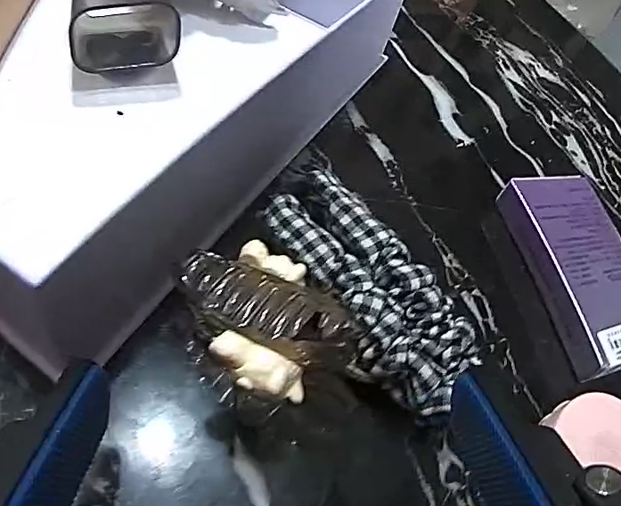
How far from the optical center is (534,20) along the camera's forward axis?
363mm

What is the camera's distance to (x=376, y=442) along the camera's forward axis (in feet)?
0.53

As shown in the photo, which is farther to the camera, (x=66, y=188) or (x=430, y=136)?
(x=430, y=136)

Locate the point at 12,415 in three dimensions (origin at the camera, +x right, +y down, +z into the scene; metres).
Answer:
(-0.086, 0.048, 0.137)

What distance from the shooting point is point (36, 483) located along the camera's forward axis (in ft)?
0.24

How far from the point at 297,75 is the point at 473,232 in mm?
101

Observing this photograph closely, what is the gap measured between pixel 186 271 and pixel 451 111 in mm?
174

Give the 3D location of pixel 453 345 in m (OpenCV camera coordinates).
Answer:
(0.042, 0.028, 0.157)

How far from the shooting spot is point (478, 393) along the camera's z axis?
105mm

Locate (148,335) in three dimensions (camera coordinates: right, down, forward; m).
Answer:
(-0.050, 0.026, 0.163)

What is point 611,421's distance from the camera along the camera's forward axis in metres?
0.16

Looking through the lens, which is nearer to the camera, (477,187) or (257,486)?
(257,486)

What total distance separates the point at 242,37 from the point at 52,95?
99 millimetres

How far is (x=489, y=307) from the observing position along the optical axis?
0.658 ft

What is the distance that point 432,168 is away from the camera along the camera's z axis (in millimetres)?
236

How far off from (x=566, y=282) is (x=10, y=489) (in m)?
0.19

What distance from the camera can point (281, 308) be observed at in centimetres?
13.9

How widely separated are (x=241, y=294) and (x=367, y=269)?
4.6 cm

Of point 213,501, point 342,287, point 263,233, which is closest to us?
point 213,501

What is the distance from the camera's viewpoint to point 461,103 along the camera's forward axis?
0.27 m

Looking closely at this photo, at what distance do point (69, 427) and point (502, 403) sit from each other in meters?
0.08

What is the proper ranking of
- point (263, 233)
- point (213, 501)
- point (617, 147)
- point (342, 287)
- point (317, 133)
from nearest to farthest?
point (213, 501)
point (342, 287)
point (263, 233)
point (317, 133)
point (617, 147)
